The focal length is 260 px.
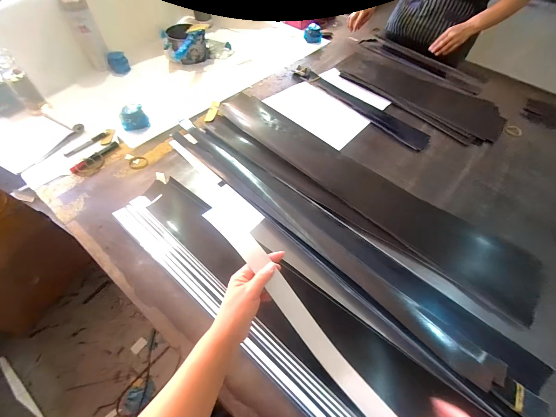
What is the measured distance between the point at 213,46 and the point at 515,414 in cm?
135.0

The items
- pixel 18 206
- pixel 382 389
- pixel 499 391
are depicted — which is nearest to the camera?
pixel 499 391

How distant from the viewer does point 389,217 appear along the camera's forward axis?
2.336 ft

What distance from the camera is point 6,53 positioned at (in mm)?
708

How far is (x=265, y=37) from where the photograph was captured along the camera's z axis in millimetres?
1083

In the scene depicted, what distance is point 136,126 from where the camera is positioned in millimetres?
774

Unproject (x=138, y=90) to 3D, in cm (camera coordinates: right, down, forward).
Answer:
(-47.5, -40.3, 87.8)

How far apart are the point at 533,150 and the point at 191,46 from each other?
114.8 cm

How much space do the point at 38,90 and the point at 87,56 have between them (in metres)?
0.218

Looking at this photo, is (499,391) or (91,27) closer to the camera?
(499,391)

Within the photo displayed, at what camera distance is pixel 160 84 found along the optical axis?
91.5 centimetres

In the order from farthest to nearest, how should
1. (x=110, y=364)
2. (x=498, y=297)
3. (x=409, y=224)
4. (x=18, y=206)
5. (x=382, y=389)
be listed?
(x=110, y=364)
(x=18, y=206)
(x=382, y=389)
(x=409, y=224)
(x=498, y=297)

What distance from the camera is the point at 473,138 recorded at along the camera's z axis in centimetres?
78.7

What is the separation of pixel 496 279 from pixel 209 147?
0.781m

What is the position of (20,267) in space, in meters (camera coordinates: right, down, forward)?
(-1.061, 0.243, 1.064)

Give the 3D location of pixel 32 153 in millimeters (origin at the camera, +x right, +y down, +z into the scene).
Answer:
(-786, -175, 825)

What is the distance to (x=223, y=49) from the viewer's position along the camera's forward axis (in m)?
1.033

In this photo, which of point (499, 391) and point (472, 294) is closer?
point (499, 391)

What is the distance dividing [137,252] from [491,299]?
2.635 feet

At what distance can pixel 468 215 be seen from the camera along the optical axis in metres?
0.643

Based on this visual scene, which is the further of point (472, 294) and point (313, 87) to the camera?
point (313, 87)

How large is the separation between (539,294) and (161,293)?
2.615 ft

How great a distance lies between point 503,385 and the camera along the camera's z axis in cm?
44.9
